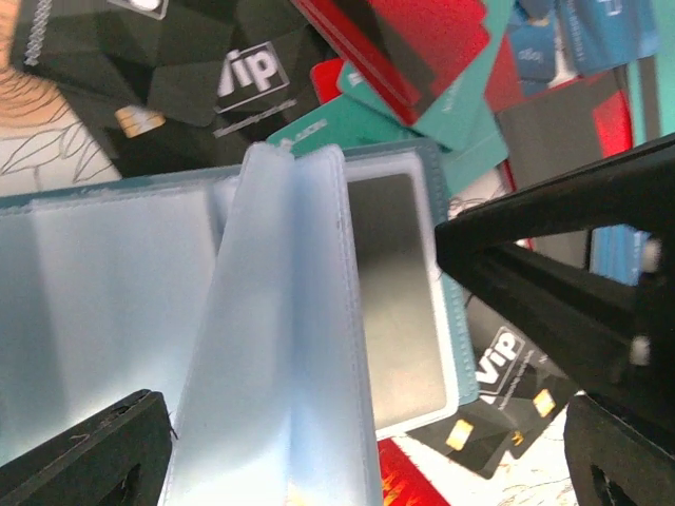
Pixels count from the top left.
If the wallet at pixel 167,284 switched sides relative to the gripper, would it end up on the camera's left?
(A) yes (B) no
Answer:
(B) no
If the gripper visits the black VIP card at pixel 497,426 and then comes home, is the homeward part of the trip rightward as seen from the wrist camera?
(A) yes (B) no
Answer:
(B) no
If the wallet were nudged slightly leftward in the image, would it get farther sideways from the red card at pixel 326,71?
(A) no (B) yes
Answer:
(B) yes
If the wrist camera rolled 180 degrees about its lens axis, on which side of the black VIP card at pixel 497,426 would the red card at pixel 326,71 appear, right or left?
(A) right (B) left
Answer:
(A) right
